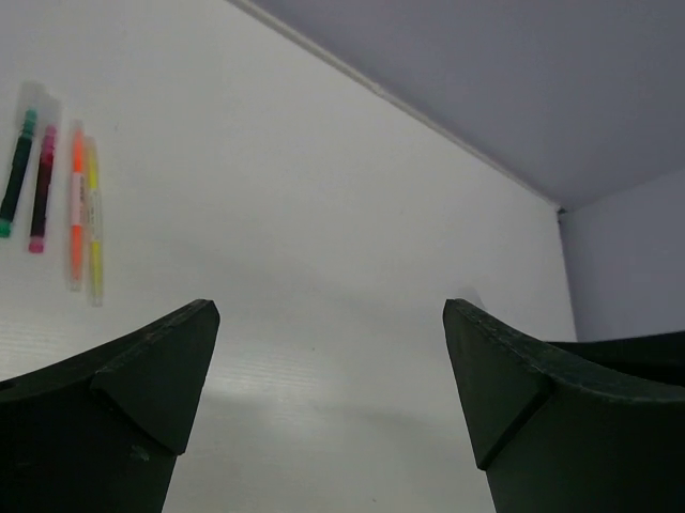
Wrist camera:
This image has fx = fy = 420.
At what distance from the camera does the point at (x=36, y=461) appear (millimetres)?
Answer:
65 mm.
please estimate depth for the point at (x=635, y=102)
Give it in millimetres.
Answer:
643 mm.
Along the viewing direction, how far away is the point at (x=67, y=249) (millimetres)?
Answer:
334 mm.
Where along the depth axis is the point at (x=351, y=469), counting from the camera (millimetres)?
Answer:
430 mm.
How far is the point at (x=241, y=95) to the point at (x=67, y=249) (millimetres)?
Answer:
261 mm.
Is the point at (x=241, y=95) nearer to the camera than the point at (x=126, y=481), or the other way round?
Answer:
The point at (x=126, y=481).
